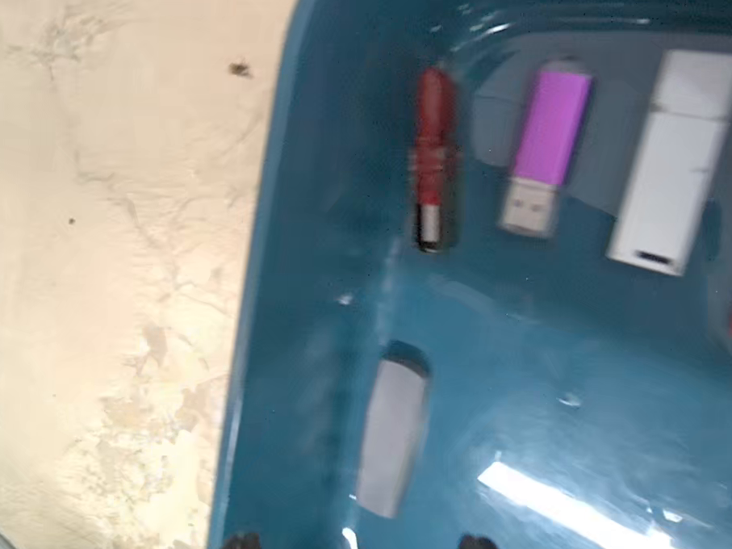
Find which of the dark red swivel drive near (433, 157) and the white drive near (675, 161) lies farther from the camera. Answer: dark red swivel drive
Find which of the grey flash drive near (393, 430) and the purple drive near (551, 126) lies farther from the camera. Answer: grey flash drive
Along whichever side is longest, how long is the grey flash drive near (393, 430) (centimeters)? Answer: 5.5
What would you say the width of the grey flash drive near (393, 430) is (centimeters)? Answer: 2.1
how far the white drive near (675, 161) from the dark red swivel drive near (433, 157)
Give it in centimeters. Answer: 7.0
